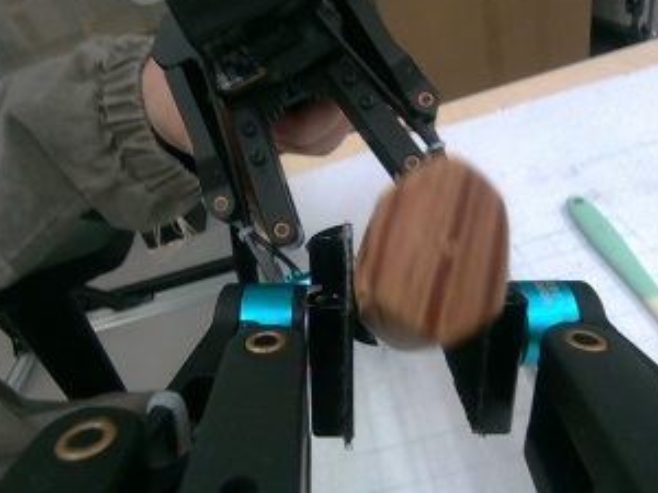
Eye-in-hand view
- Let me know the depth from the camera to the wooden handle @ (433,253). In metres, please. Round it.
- 0.09 m
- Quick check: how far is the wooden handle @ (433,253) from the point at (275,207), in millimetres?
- 84 mm
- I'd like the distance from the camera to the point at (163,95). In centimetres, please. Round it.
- 24 cm
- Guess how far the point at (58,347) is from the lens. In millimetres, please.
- 476 mm
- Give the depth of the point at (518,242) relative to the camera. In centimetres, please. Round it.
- 33 cm
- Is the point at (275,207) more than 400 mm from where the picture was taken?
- nope
